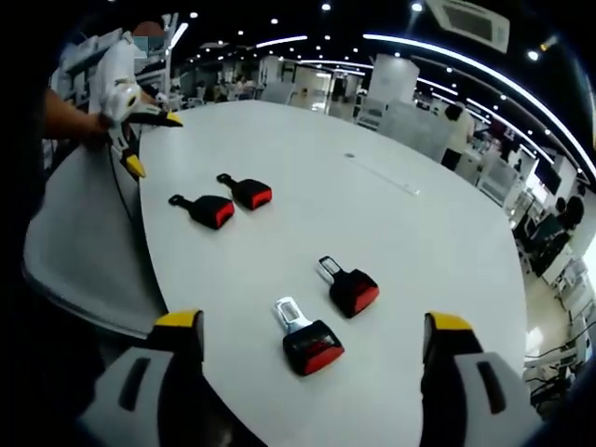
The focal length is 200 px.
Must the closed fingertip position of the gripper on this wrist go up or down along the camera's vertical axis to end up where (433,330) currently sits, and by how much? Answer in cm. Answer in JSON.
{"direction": "up", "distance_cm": 1.8}

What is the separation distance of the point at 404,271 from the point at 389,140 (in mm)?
959

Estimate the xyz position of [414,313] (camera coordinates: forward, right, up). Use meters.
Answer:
(0.221, 0.150, -0.116)

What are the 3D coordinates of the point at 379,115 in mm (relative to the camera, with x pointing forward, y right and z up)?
(2664, 1214, 1850)

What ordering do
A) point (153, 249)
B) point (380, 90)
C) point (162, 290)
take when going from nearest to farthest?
point (162, 290), point (153, 249), point (380, 90)

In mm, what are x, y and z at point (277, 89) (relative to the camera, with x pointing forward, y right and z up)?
(1549, -270, 1340)

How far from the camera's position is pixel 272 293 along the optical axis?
225mm

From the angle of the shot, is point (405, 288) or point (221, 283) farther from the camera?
point (405, 288)

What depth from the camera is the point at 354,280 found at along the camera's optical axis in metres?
0.222

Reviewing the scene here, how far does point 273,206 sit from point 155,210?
0.236 meters

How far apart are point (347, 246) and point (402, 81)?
223.13 inches

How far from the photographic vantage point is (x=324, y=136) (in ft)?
2.500

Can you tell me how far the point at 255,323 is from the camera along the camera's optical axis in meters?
0.194

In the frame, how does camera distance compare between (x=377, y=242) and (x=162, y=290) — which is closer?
(x=162, y=290)

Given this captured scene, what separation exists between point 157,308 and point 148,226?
164 millimetres

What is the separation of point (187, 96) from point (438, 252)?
5.897 m

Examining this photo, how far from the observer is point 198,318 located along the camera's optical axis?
2.89 inches

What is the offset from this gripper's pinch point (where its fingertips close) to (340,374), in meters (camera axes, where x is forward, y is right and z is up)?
(0.035, 0.033, -0.090)

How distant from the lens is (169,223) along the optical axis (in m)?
0.282

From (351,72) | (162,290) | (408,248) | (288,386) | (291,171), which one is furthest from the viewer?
(351,72)

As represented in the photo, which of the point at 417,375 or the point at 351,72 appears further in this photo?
the point at 351,72

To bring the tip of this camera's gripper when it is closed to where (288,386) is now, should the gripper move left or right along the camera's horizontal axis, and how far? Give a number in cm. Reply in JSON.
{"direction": "left", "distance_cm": 2.0}

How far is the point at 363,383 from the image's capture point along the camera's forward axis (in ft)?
0.502

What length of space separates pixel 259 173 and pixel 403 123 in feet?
3.357

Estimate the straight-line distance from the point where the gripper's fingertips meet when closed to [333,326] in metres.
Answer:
0.097

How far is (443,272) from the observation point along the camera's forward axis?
0.282 m

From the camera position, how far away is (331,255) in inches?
11.17
